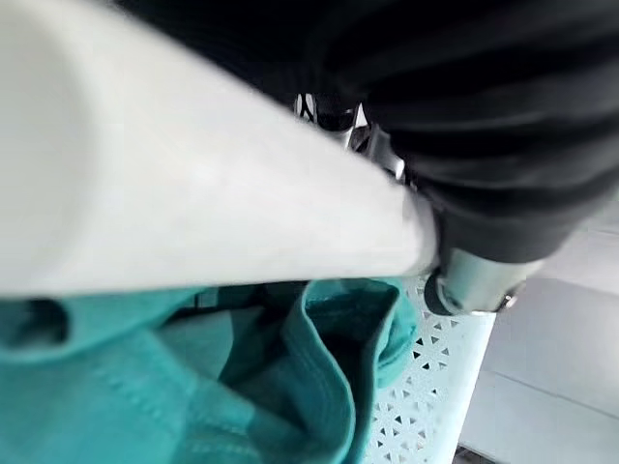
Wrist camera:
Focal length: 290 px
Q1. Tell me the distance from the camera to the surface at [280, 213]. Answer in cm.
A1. Roughly 6.8 cm.

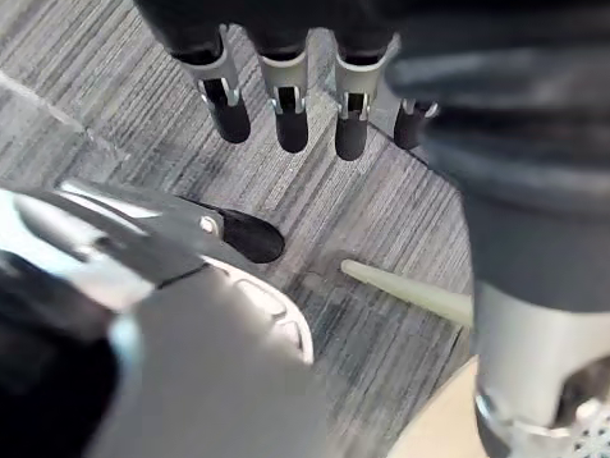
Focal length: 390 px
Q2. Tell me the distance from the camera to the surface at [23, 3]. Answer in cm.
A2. Roughly 53.1 cm.

